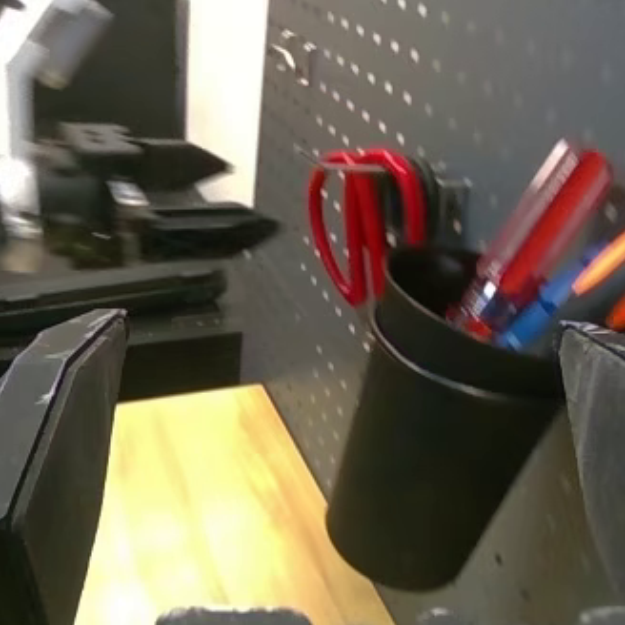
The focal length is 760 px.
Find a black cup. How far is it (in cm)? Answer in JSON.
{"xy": [446, 414], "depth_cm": 24.5}
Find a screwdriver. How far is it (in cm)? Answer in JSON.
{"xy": [545, 225], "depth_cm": 27.6}
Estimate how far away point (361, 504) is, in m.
0.282
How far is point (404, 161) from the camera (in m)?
0.374
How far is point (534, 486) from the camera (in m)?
0.358
